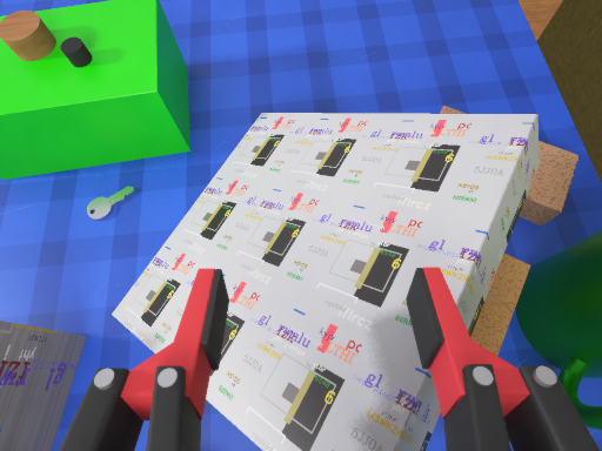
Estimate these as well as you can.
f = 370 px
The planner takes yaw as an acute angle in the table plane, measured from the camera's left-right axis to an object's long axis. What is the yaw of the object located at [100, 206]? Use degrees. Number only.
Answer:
35
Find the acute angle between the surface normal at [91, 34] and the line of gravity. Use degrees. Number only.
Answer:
0
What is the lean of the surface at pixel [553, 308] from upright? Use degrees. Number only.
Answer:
0
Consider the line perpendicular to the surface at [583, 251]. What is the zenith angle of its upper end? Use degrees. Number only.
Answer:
89
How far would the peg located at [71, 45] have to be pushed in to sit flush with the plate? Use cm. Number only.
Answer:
1.2
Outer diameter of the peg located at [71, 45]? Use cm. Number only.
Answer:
1.4
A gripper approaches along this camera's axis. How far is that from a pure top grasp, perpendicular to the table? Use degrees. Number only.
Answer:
22
